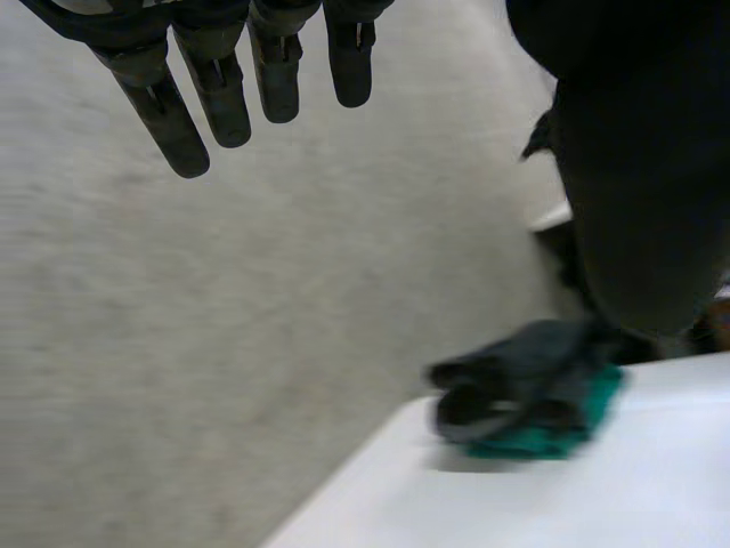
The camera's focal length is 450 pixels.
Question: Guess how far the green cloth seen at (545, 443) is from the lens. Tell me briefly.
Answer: I'd estimate 51.7 centimeters.

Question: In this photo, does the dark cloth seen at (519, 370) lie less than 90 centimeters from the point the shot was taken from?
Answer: Yes

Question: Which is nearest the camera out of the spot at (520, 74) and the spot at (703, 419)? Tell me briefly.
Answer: The spot at (703, 419) is closer to the camera.

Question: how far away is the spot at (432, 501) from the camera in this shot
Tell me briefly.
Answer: I'd say 55.3 centimeters.

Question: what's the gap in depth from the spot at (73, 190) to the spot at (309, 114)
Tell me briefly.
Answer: Estimated 37.9 centimeters.

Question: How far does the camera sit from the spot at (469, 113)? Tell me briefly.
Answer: 157.5 centimeters.

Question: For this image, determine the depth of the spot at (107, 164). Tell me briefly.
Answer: Around 63.9 centimeters.

